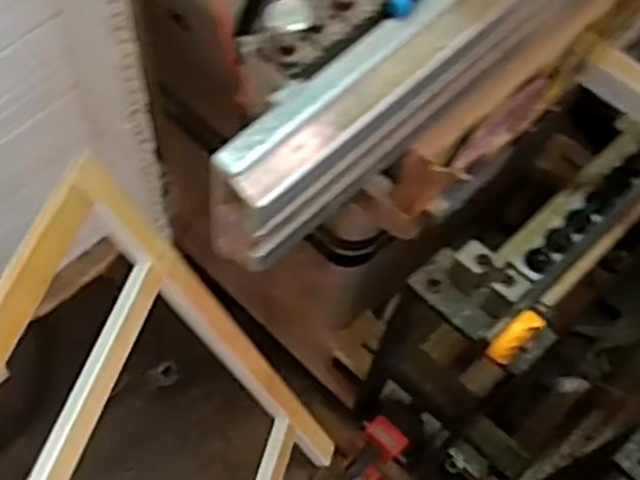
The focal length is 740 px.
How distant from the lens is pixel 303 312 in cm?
140.5

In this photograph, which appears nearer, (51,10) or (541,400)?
(51,10)

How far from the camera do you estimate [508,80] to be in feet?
1.805

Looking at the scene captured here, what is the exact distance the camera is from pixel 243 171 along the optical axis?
0.343 meters

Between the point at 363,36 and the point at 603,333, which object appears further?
the point at 603,333

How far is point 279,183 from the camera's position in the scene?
35.6 cm

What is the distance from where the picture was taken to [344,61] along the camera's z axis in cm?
37.9

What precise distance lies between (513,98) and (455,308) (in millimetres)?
200

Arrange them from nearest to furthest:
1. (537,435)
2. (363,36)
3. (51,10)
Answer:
(363,36)
(51,10)
(537,435)

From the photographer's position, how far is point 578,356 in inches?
64.13

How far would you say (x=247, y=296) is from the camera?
154.2cm

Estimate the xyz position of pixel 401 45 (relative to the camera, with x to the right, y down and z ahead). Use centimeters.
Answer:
(3.8, -9.4, 39.1)

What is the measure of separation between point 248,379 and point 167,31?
60.6cm

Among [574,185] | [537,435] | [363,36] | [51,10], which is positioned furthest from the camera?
[537,435]

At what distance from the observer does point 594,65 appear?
687 mm

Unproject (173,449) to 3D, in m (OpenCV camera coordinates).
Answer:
(-0.323, 0.463, 1.568)

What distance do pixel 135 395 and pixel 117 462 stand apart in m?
0.150

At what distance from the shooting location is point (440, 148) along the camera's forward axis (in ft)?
1.721

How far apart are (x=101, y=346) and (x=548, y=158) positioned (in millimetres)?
1375

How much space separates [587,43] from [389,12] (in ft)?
1.001

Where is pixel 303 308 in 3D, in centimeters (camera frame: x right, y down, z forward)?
(-3.5, 13.2, 139.8)

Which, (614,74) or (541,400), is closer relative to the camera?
(614,74)

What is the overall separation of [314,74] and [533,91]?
0.280 meters
